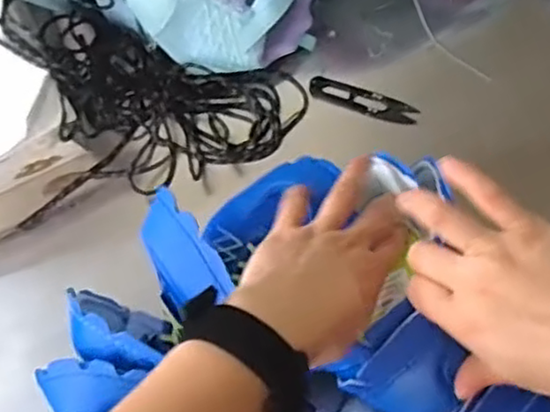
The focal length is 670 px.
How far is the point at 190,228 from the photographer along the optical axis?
41.4 centimetres

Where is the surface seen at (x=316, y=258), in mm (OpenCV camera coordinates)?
(24, 29, 371)

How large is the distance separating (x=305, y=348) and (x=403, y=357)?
0.09 m

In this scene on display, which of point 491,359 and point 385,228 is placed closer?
point 491,359

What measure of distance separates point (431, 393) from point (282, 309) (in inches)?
4.86

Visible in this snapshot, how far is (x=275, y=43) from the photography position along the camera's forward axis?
0.60 metres

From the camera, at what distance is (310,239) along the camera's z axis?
0.40 m

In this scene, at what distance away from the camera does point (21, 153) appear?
54.6 centimetres

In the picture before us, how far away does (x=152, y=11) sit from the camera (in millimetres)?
570

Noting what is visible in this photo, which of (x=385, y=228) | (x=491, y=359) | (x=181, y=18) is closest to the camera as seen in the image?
(x=491, y=359)

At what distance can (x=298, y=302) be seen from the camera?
34.1cm

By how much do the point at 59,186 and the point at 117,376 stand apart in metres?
0.25

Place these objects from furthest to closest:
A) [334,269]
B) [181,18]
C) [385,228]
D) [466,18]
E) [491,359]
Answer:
[466,18] → [181,18] → [385,228] → [334,269] → [491,359]

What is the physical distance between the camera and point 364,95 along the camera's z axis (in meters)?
0.61

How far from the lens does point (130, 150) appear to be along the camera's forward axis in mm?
636

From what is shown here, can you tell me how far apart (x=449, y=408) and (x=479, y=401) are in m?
0.02

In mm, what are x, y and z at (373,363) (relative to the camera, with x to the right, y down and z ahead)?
(60, 93, 400)

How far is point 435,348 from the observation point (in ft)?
1.23

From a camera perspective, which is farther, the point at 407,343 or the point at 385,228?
the point at 385,228

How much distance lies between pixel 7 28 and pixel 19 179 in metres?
0.13

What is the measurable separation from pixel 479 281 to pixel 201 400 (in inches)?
5.58

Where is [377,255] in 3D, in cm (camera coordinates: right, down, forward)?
(6.4, 3.0, 41.1)
